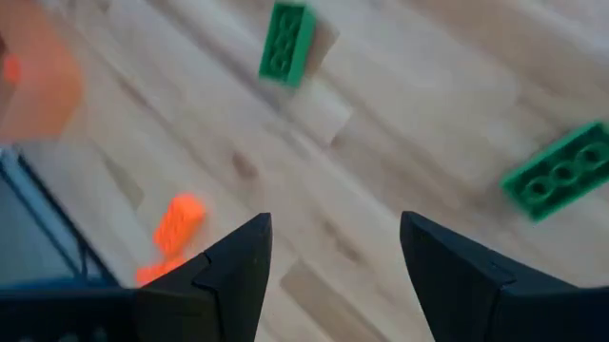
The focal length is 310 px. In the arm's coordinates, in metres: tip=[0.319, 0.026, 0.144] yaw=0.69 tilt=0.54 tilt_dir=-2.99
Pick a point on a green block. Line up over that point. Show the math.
Green block: at (559, 171)
Where the gripper would land: (411, 180)
Gap right in the picture ≈ 0.092 m
Gap up in the picture ≈ 0.012 m
Picture right, in the arm's axes = (cos(yaw), sin(yaw)) = (cos(0.69), sin(0.69)) = (0.771, 0.637)
Picture up, in the arm's axes = (-sin(yaw), cos(yaw)) = (-0.637, 0.771)
Move = gap right × picture right + gap up × picture up = 0.092 × (0.771, 0.637) + 0.012 × (-0.637, 0.771) = (0.063, 0.068) m
New position = tip + move = (0.319, 0.026) + (0.063, 0.068) = (0.382, 0.094) m
Length of the move = √(0.063² + 0.068²) = 0.093 m
Lined up before the move (within 0.02 m)? 0.093 ≥ 0.02, so no
